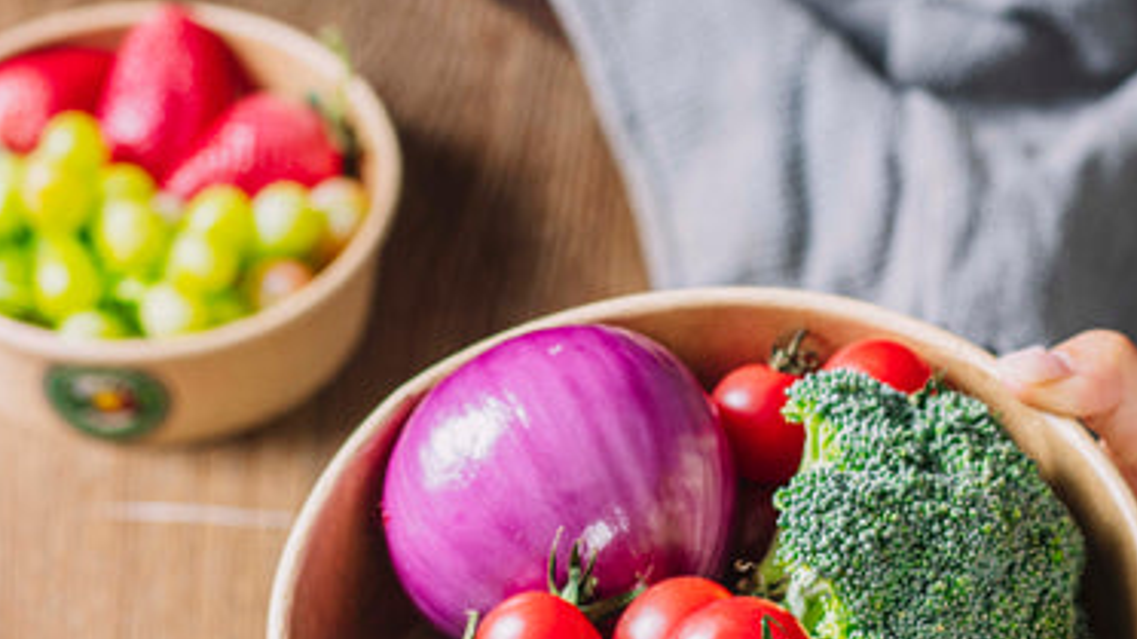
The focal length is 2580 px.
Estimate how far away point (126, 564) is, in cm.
71.0
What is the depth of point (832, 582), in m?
0.47
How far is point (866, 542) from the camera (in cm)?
47.3
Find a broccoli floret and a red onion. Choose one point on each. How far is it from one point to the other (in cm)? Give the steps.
Broccoli floret: pixel (924, 567), depth ≈ 48.1 cm
Red onion: pixel (557, 472), depth ≈ 48.5 cm
Difference across the image ≈ 7.1 cm
Depth difference = 48.5 - 48.1 = 0.4 cm
Total distance = √(difference across the image² + depth difference²) = √(7.1² + 0.4²) = 7.1 cm
